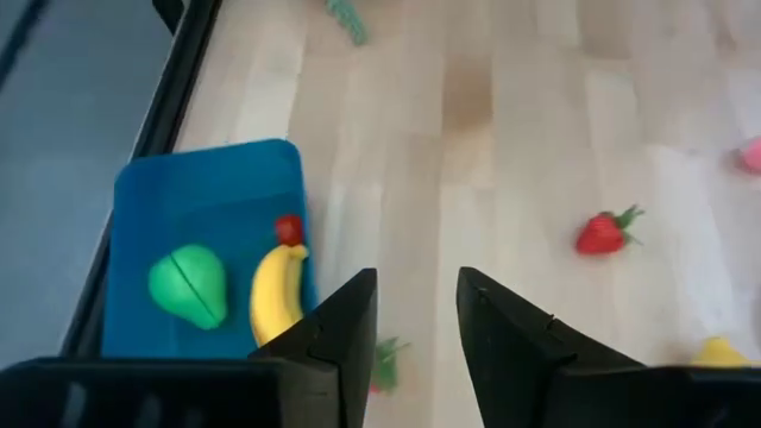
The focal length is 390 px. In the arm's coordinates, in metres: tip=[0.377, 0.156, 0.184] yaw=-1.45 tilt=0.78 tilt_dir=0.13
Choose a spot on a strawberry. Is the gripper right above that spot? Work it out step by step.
Strawberry: at (603, 238)
Going straight down, the gripper lands at: (401, 351)
Gap right in the image ≈ 0.157 m
Gap up in the image ≈ 0.081 m
Image right, in the arm's axes = (cos(yaw), sin(yaw)) = (cos(-1.45), sin(-1.45)) = (0.121, -0.993)
Image up, in the arm's axes = (-sin(yaw), cos(yaw)) = (0.993, 0.121)
Move = gap right × image right + gap up × image up = 0.157 × (0.121, -0.993) + 0.081 × (0.993, 0.121) = (0.099, -0.146) m
New position = tip + move = (0.377, 0.156) + (0.099, -0.146) = (0.476, 0.010) m
Distance to move = √(0.099² + (-0.146)²) = 0.176 m
Lined up (within 0.02 m)? 0.176 ≥ 0.02, so no
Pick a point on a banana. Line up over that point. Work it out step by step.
Banana: at (276, 313)
Going straight down, the gripper lands at: (401, 351)
Gap right in the image ≈ -0.084 m
Gap up in the image ≈ 0.020 m
Image right, in the arm's axes = (cos(yaw), sin(yaw)) = (cos(-1.45), sin(-1.45)) = (0.121, -0.993)
Image up, in the arm's axes = (-sin(yaw), cos(yaw)) = (0.993, 0.121)
Move = gap right × image right + gap up × image up = -0.084 × (0.121, -0.993) + 0.020 × (0.993, 0.121) = (0.010, 0.086) m
New position = tip + move = (0.377, 0.156) + (0.010, 0.086) = (0.387, 0.242) m
Distance to move = √(0.010² + 0.086²) = 0.087 m
Lined up to begin with (within 0.02 m)? 0.087 ≥ 0.02, so no
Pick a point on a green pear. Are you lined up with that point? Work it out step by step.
Green pear: at (186, 277)
Going straight down, the gripper lands at: (401, 351)
Gap right in the image ≈ -0.142 m
Gap up in the image ≈ 0.040 m
Image right, in the arm's axes = (cos(yaw), sin(yaw)) = (cos(-1.45), sin(-1.45)) = (0.121, -0.993)
Image up, in the arm's axes = (-sin(yaw), cos(yaw)) = (0.993, 0.121)
Move = gap right × image right + gap up × image up = -0.142 × (0.121, -0.993) + 0.040 × (0.993, 0.121) = (0.023, 0.146) m
New position = tip + move = (0.377, 0.156) + (0.023, 0.146) = (0.400, 0.302) m
Distance to move = √(0.023² + 0.146²) = 0.148 m
Lined up (within 0.02 m)? 0.148 ≥ 0.02, so no
